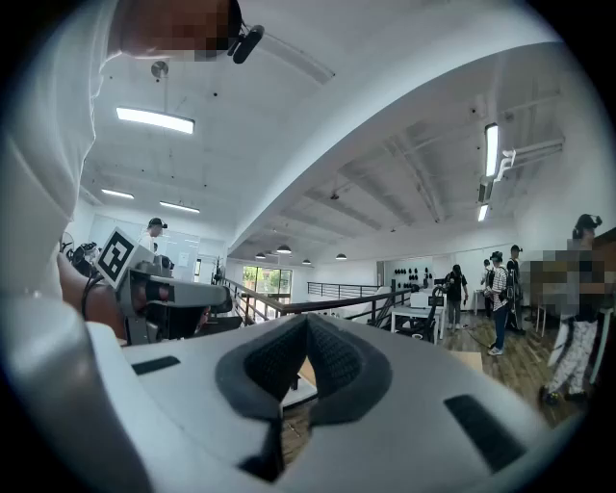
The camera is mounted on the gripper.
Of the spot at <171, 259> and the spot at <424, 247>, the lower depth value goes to the spot at <171, 259>.
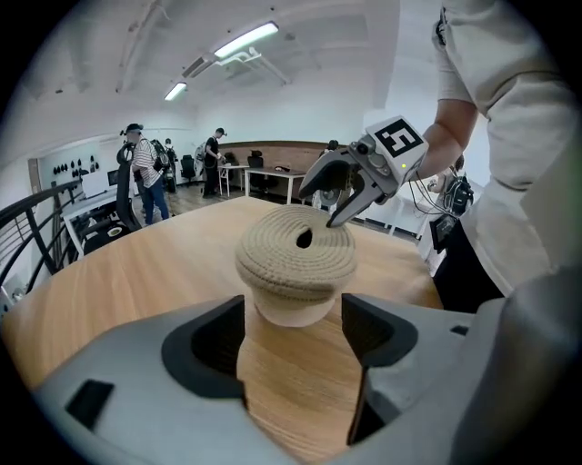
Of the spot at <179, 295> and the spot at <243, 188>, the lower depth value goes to the spot at <179, 295>.
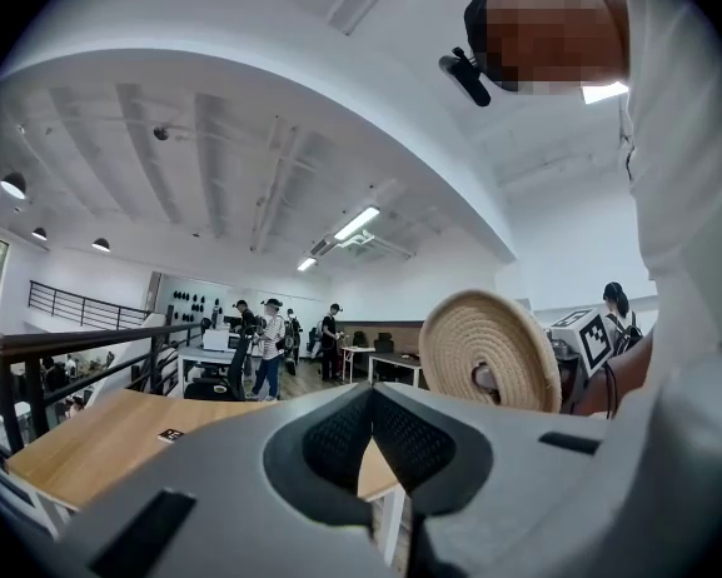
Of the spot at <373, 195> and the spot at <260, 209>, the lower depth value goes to the spot at <373, 195>.
